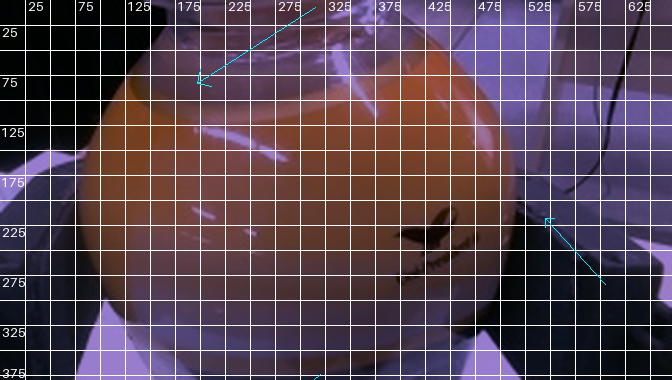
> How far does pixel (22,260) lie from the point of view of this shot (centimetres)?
6.8
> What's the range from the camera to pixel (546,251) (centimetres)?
8.8
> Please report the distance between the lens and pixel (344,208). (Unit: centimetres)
6.5
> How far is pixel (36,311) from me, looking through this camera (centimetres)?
7.1
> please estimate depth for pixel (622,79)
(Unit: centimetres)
136.4
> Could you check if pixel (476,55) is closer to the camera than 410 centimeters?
yes
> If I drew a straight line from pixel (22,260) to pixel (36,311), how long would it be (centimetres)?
0.7
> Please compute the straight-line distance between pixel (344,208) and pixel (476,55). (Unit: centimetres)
253.0
